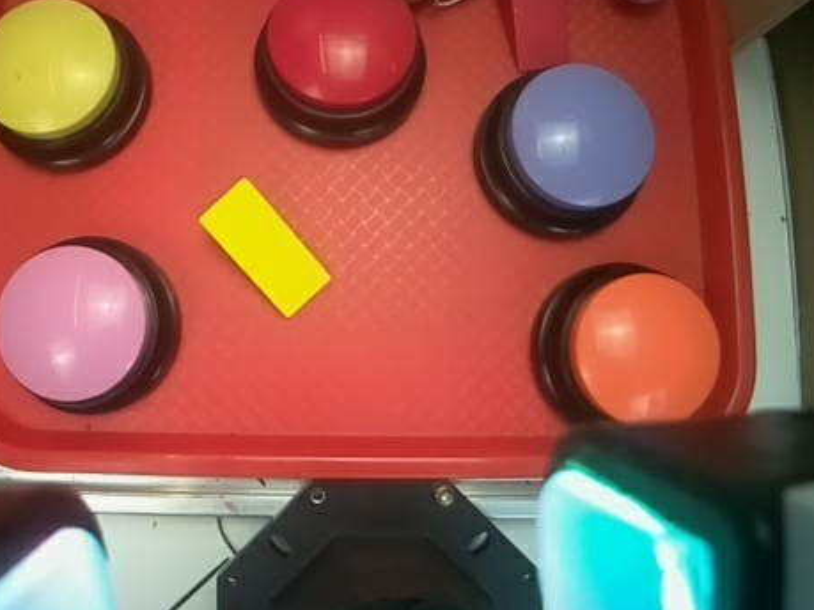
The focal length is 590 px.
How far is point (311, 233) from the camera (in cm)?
29.4
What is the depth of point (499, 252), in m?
0.294
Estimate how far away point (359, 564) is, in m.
0.238
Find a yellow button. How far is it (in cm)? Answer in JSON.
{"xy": [50, 71], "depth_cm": 26.1}
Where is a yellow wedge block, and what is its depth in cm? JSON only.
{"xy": [265, 245], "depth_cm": 27.6}
